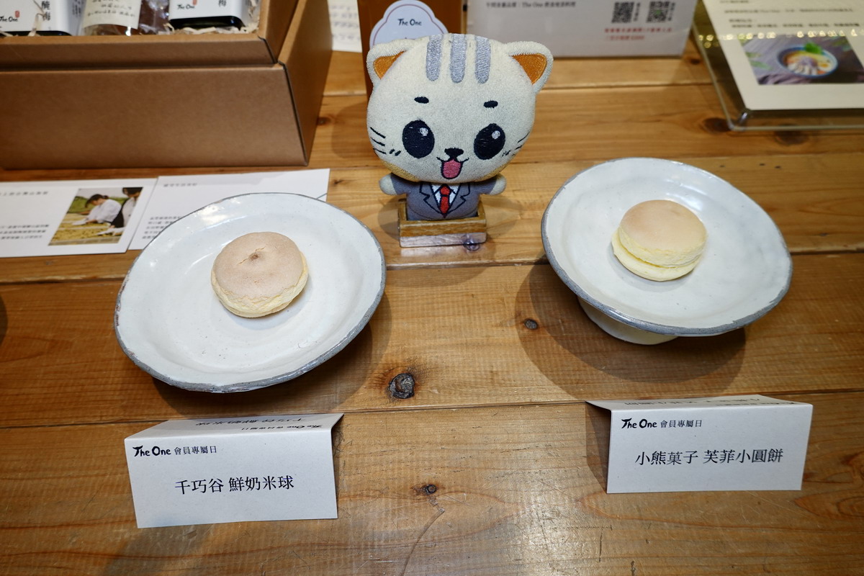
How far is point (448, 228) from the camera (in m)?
0.426
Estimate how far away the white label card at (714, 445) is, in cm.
31.5
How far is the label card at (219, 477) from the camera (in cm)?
31.0
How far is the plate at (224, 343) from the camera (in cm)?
36.7
